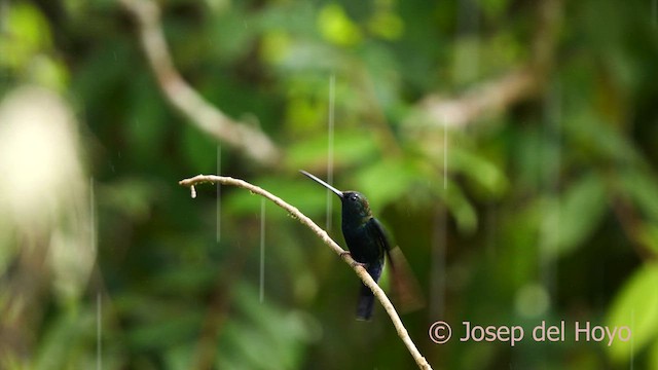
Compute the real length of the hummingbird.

126 mm

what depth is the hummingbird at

1055 mm

